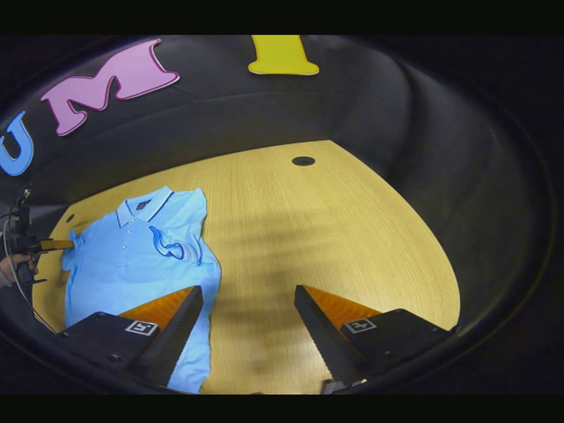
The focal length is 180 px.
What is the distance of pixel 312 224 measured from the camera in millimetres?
297

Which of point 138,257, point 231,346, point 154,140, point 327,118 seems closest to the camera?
point 231,346

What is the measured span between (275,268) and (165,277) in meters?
0.177

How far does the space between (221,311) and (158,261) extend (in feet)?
0.499

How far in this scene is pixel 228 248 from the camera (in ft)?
0.873

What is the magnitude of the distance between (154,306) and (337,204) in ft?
1.080

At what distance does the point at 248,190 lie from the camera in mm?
369

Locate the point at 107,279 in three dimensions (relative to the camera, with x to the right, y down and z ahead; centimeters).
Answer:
(-33.9, 15.2, 18.9)

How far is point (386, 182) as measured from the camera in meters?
0.389

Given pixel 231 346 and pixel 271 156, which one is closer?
pixel 231 346

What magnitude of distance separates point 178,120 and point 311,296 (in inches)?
19.62

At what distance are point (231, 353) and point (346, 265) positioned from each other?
0.212 m

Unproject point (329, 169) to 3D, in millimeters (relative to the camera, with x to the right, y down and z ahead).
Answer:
(124, -119, 421)

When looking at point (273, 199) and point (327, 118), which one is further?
point (327, 118)

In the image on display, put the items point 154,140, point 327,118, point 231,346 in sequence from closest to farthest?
1. point 231,346
2. point 154,140
3. point 327,118

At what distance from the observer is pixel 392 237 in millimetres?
269

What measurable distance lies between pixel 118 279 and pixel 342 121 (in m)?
0.771

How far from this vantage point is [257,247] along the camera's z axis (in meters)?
0.267

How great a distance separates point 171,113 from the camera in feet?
1.008

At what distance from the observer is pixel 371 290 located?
20.5 centimetres

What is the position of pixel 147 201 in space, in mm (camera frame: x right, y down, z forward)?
(-331, -38, 351)

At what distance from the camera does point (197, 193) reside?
0.360 m

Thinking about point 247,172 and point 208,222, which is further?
point 247,172
